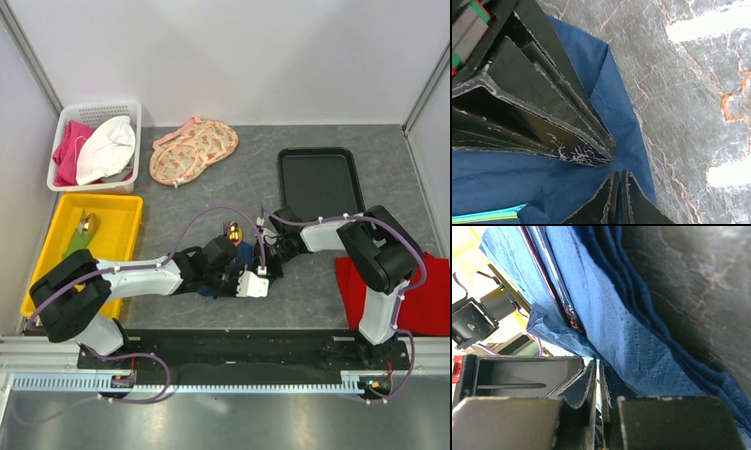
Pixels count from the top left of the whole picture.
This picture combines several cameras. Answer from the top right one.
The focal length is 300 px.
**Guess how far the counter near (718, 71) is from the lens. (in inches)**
approximately 5.8 in

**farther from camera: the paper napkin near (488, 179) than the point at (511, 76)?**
yes

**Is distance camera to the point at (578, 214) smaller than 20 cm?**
yes

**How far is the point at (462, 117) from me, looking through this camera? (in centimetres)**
approximately 13.2 cm

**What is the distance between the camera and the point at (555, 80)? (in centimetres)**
approximately 12.7 cm

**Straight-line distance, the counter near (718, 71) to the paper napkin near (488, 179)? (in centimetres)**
approximately 14.0 cm

